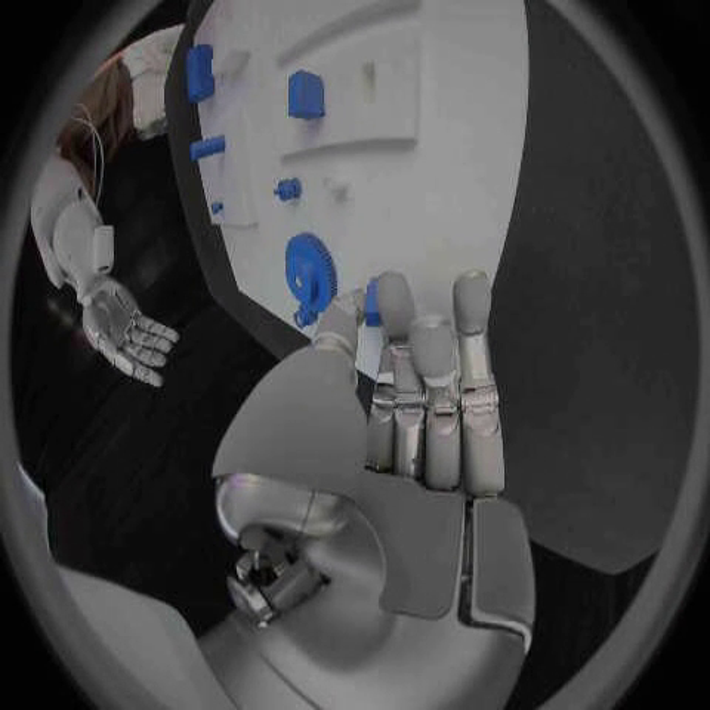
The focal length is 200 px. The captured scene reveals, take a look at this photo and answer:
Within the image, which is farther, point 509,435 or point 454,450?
point 509,435

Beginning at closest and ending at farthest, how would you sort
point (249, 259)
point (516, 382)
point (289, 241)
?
point (516, 382)
point (289, 241)
point (249, 259)

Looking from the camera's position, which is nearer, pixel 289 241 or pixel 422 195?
pixel 422 195

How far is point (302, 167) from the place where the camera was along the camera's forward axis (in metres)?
0.13

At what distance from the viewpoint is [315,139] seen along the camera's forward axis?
102mm

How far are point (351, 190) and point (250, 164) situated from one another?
0.434ft

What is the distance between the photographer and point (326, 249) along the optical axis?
0.514ft

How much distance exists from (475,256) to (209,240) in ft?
1.66

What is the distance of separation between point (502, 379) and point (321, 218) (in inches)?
6.66

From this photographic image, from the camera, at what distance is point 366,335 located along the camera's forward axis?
185 millimetres

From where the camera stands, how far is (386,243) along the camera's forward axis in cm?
12.6

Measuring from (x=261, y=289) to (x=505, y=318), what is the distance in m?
0.30

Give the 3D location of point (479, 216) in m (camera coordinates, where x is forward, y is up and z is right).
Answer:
(0.084, 0.058, 0.062)

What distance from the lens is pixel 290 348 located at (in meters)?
0.33

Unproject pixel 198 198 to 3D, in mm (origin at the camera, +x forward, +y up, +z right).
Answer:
(296, 266, -339)

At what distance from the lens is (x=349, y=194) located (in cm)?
12.1

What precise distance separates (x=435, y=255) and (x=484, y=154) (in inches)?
2.14

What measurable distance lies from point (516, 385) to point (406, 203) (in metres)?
0.12

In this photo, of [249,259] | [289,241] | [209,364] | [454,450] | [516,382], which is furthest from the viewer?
[209,364]

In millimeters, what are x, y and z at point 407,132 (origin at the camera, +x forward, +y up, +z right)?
(76, 89, 24)

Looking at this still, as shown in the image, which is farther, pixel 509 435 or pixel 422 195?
pixel 509 435

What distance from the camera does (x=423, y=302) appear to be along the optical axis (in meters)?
0.13

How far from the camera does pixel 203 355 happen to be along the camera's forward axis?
0.82m
